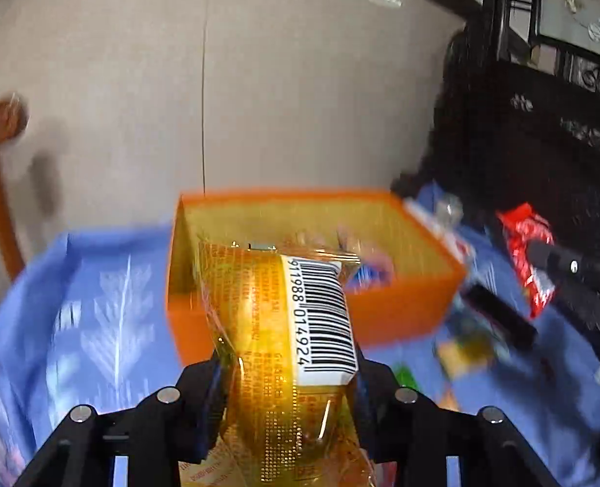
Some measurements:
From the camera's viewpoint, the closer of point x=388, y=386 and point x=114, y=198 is point x=388, y=386.
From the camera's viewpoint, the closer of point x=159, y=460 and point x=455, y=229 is point x=159, y=460.
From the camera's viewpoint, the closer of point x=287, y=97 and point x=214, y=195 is point x=214, y=195.
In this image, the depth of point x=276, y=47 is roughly 42.6 cm.
